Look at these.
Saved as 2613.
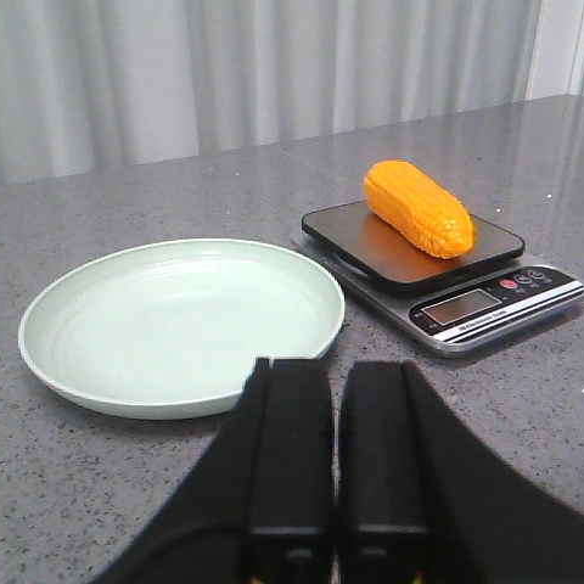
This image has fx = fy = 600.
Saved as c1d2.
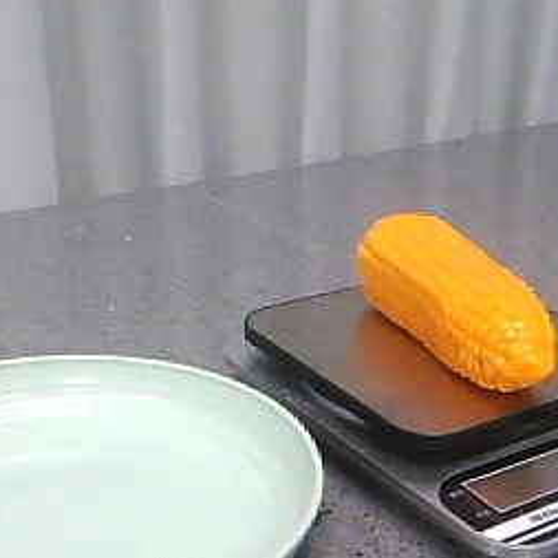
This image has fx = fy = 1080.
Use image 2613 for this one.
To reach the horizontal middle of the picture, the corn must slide left.
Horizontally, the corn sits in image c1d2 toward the right.
